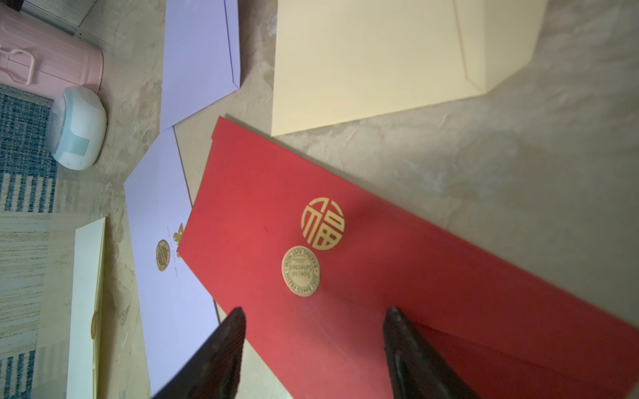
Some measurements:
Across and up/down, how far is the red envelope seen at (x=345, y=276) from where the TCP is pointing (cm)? Right: 1.4 cm; up: 0.6 cm
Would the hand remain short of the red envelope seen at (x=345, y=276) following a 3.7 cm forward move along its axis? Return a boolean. False
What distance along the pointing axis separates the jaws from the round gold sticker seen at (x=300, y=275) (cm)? Approx. 3.0 cm
